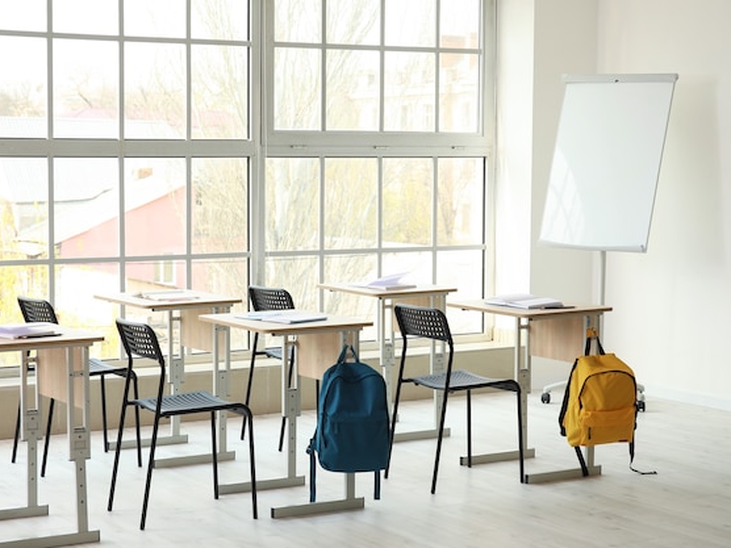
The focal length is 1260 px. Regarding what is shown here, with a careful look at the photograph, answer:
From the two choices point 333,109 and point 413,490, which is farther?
point 333,109

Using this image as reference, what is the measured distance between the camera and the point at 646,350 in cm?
816

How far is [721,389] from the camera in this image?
25.1ft

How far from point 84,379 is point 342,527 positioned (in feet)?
3.91

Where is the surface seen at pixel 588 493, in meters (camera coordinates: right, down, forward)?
(0.99, 0.98, 5.61)

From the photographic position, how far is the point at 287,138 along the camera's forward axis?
771 centimetres

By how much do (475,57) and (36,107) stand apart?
3044 mm

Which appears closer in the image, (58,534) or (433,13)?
(58,534)

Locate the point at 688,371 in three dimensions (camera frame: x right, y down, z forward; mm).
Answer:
(2017, 608, 7865)

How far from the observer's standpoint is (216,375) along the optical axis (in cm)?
596

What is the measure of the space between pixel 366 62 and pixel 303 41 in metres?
0.46

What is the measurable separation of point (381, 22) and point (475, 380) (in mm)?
3051

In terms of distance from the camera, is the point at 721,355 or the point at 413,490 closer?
the point at 413,490

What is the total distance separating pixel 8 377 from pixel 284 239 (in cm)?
187

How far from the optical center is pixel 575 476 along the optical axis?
232 inches

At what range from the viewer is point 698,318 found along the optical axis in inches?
305

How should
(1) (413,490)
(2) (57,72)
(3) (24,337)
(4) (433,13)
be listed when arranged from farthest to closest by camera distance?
(4) (433,13) > (2) (57,72) > (1) (413,490) > (3) (24,337)

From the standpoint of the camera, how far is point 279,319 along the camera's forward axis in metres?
5.36

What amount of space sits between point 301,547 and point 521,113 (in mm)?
4343

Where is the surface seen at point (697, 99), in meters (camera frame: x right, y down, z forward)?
(2.03, -1.07, 7.71)

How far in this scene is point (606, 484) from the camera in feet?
19.0

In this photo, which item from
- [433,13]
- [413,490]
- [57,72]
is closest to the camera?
[413,490]

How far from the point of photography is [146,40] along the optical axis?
7232mm
